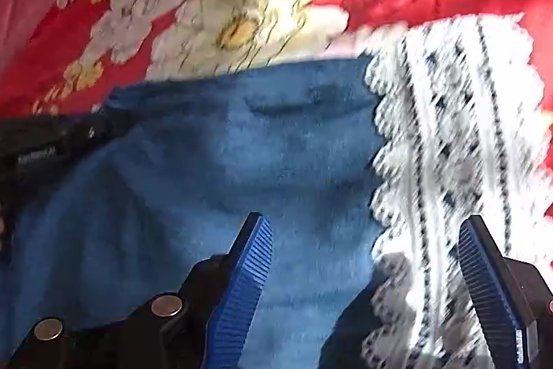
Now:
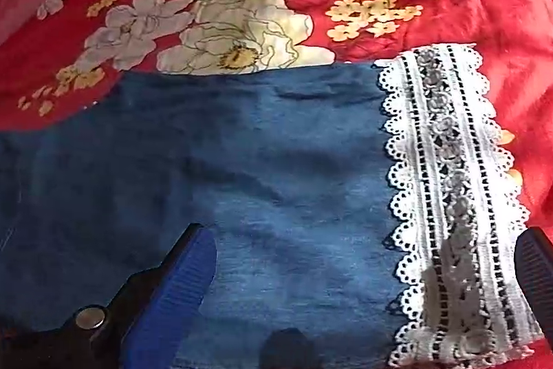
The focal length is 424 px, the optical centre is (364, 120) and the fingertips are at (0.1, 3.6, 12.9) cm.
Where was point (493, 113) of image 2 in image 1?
[545, 99]
